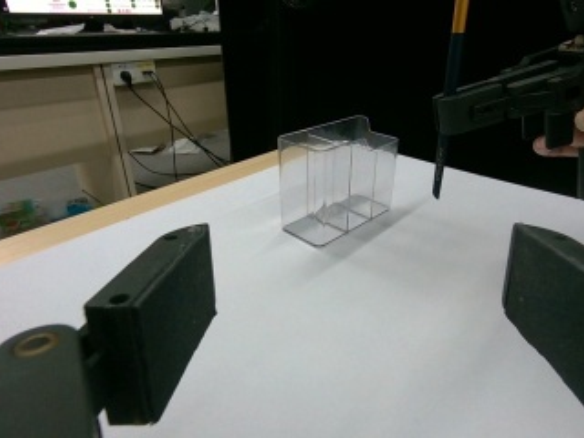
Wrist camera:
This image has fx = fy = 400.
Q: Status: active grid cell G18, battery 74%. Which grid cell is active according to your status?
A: The active grid cell is G18.
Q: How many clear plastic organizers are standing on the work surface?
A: Just one.
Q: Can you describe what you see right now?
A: I see a clear plastic container with compartments on a white surface between my dark gripper fingers, with another dark gripper holding a thin stick-like tool on the right and a desk with cables in the background.
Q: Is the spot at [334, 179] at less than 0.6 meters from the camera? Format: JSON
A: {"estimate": true}
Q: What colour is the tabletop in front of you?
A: The tabletop is white.
